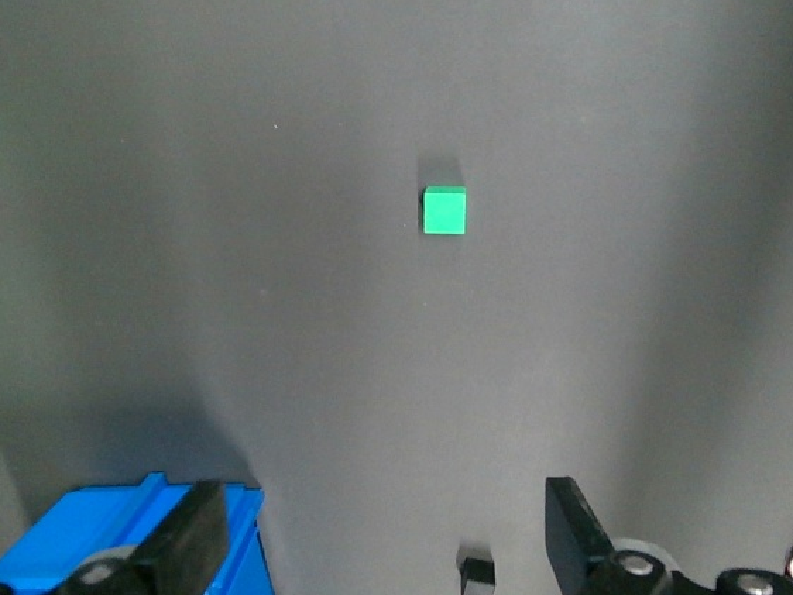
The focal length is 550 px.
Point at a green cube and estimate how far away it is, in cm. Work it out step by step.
Pixel: (443, 202)
Opposite edges: (445, 186), (445, 233)
Size in the image = 233 - 186 = 47 px
Actual size: about 3.9 cm
Distance from the camera = focal length * actual size / size in the image = 550 * 3.9 / 47 = 45.6 cm
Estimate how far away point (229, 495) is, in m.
0.613
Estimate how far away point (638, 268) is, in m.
0.503
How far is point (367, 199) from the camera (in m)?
0.498
